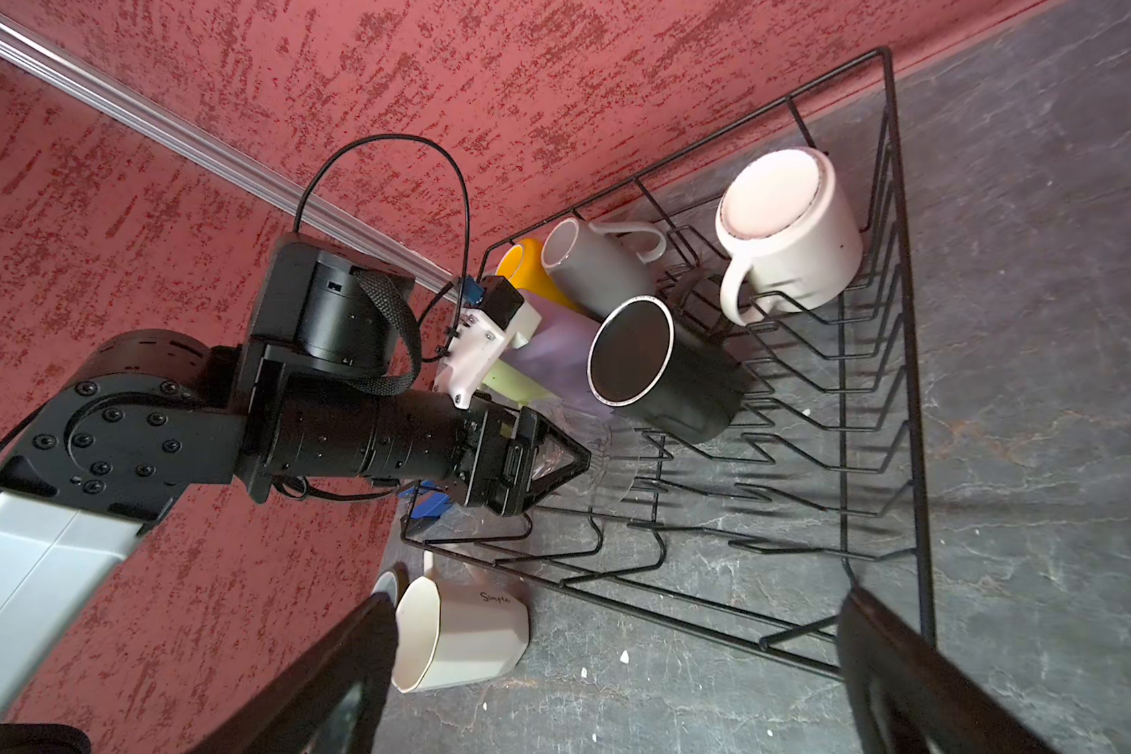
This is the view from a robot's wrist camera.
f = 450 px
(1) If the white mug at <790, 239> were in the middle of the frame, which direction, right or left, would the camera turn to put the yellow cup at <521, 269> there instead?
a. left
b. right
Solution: a
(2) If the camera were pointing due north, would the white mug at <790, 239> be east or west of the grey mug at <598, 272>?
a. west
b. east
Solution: b
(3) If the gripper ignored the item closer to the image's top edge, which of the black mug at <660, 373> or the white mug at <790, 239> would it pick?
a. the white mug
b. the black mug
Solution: b
